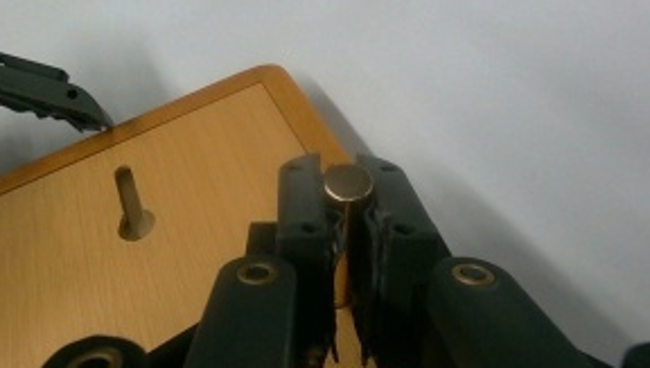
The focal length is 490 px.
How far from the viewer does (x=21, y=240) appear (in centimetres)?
12.2

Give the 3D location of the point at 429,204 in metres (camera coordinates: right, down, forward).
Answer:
(0.028, 0.006, 0.138)

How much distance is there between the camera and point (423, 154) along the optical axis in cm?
14.6

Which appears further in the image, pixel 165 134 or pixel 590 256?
pixel 165 134

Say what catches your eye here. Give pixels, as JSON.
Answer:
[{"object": "small brass peg", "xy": [348, 184]}]

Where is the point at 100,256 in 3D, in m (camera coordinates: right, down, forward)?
(-0.054, 0.017, 0.114)

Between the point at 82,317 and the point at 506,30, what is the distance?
0.469 feet

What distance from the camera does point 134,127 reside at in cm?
14.6

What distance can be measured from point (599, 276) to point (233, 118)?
0.329 ft

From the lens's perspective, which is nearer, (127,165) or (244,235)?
(244,235)

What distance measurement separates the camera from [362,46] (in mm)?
175

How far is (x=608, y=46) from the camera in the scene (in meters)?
0.14

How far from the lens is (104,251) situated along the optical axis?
11.5 cm

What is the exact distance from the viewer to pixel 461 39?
16.0 cm

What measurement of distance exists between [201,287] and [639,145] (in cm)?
11.0

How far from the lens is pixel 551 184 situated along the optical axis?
0.421 ft

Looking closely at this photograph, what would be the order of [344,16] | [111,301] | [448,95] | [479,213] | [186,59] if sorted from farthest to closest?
[186,59], [344,16], [448,95], [479,213], [111,301]

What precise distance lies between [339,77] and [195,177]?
6.9cm
